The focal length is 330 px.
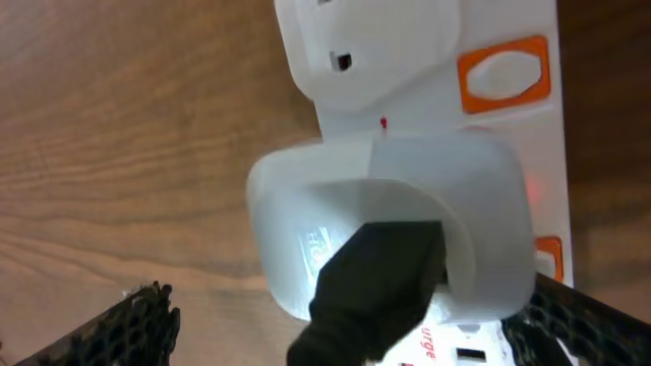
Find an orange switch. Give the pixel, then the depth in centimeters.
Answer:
(505, 74), 8.0 centimeters

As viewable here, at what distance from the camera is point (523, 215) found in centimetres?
6.5

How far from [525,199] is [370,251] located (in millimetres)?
35

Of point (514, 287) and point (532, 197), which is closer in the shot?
point (514, 287)

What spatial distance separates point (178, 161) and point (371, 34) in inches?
4.92

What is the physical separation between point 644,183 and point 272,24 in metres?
0.132

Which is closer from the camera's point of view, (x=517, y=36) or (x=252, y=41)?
(x=517, y=36)

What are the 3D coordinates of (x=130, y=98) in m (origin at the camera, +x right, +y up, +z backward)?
(-0.100, 0.043, -0.170)

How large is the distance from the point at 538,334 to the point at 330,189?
0.064m

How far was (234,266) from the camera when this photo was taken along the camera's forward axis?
0.582 ft

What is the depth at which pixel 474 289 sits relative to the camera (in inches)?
2.59

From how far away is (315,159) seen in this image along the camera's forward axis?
7.7 cm

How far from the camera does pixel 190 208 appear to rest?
0.177m

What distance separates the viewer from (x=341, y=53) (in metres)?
0.092

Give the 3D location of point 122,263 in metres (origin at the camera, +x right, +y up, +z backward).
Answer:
(-0.136, -0.056, -0.223)

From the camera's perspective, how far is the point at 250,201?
0.088m

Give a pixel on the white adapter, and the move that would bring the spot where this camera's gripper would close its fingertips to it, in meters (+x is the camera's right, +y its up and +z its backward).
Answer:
(387, 193), offset (0.013, 0.032, 0.029)

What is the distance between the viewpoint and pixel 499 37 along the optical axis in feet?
0.255

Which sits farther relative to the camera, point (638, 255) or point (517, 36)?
point (638, 255)
